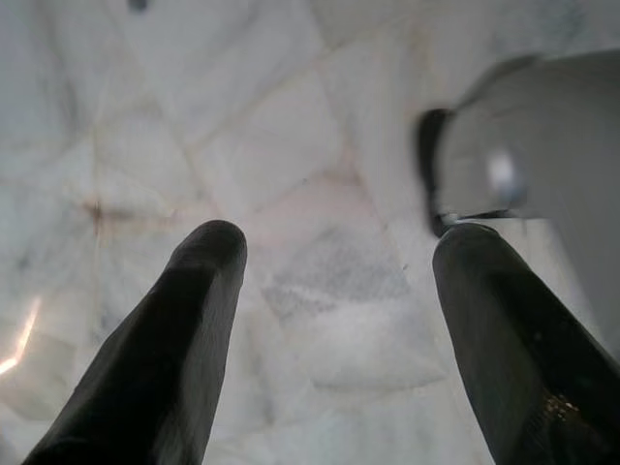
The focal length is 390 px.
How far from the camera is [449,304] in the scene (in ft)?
0.312

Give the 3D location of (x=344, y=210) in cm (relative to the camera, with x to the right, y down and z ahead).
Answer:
(5.3, -3.7, 61.9)

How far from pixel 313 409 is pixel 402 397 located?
168 mm

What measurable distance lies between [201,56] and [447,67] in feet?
1.184

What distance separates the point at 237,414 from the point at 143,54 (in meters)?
0.673

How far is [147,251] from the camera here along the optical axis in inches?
27.66

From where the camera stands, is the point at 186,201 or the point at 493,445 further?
the point at 186,201

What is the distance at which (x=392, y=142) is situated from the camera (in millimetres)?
576

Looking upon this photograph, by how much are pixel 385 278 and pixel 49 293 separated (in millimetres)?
660

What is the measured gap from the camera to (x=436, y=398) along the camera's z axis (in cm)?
68.6

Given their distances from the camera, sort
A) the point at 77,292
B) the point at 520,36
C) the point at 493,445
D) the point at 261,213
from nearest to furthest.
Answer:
the point at 493,445 < the point at 520,36 < the point at 261,213 < the point at 77,292

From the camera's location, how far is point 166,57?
599mm

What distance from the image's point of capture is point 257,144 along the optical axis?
616 millimetres

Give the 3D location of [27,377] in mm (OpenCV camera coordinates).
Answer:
(-631, 318, 855)

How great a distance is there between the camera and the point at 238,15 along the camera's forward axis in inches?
22.02

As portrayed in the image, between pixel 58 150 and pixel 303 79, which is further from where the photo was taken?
pixel 58 150

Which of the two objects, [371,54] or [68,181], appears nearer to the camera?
[371,54]

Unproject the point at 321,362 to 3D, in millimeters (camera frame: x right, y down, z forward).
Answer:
(19, 235, 708)

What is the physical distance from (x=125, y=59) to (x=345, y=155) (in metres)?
0.384

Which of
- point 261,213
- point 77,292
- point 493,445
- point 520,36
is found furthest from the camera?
point 77,292

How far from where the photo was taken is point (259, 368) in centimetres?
72.9

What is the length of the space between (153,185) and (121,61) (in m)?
0.202

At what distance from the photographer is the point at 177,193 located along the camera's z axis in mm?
662
